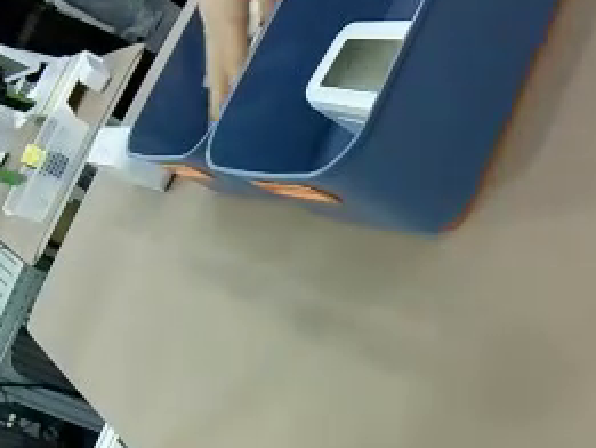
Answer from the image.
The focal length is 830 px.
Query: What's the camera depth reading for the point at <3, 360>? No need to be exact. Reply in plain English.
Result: I'd estimate 177 cm.
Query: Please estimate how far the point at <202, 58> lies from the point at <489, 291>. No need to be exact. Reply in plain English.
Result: The distance is about 46 cm.
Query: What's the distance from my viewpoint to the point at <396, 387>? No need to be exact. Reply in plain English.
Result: Close to 46 cm.
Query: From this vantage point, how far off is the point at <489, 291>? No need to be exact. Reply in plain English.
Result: The point at <489, 291> sits about 43 cm away.
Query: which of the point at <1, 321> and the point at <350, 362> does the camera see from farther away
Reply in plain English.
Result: The point at <1, 321> is further away.
